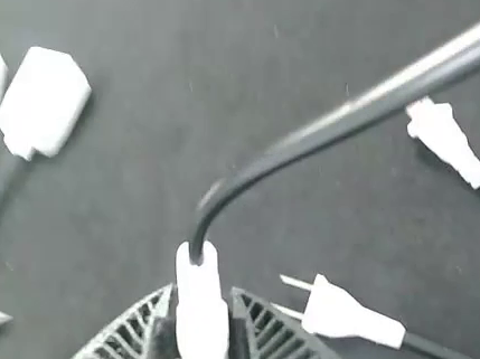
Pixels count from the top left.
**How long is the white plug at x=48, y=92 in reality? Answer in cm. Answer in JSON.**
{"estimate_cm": 6.2}

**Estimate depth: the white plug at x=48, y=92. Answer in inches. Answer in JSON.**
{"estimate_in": 10.8}

